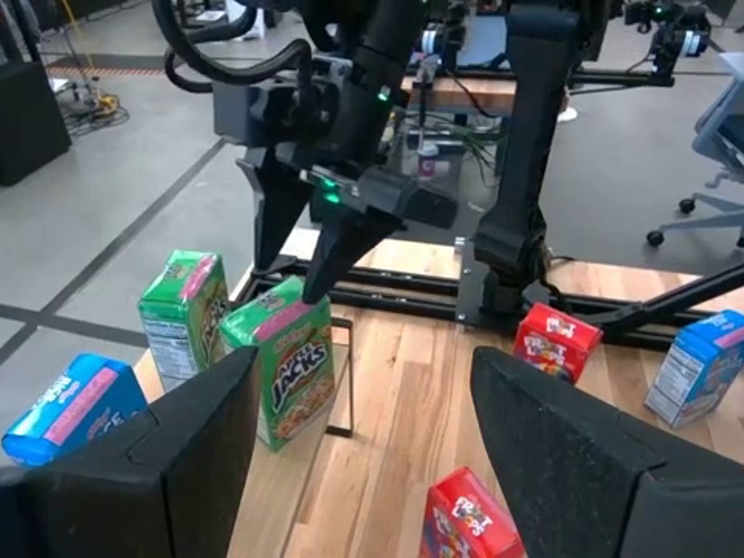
Depth of the green box at (281,324) from the viewer?
Answer: Roughly 13.6 inches.
The green box at (281,324), left or right of the fingertips, and how much?
Answer: Left: 1.7 inches.
